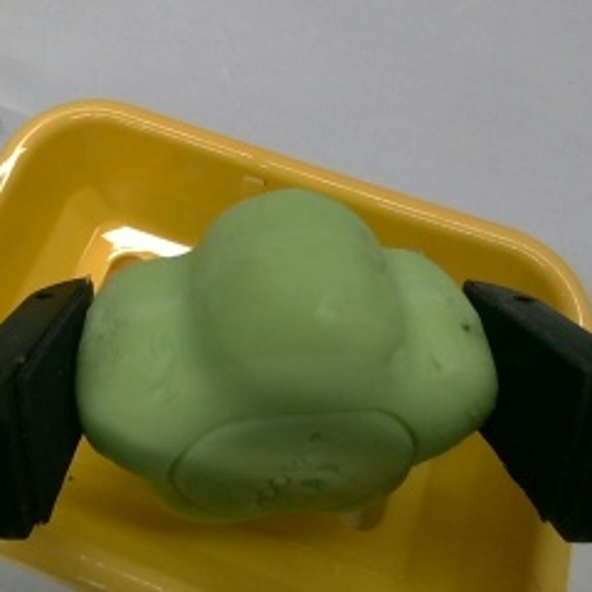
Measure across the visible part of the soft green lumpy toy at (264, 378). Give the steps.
Physical size ≈ 5.6 cm
Endpoints: (115, 462), (446, 276)
Size in pixels = √((446 - 115)² + (462 - 276)²) = 380 px
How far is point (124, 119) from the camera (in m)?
0.12
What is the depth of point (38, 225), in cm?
12.4
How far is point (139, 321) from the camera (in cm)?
7.6
